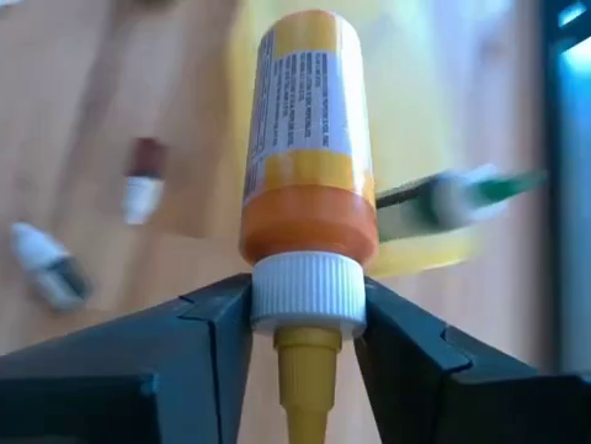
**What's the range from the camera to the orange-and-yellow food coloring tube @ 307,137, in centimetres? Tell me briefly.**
From the viewpoint of this photo, the orange-and-yellow food coloring tube @ 307,137 is 9.5 cm away.

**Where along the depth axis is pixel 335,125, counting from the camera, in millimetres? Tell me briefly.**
Pixel 335,125 lies at roughly 98 mm from the camera.

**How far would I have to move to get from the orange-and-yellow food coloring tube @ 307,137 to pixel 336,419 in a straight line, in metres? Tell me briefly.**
The distance from the orange-and-yellow food coloring tube @ 307,137 to pixel 336,419 is 0.231 m.

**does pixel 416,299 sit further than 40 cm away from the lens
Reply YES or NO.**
NO

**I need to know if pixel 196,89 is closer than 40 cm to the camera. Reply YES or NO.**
YES

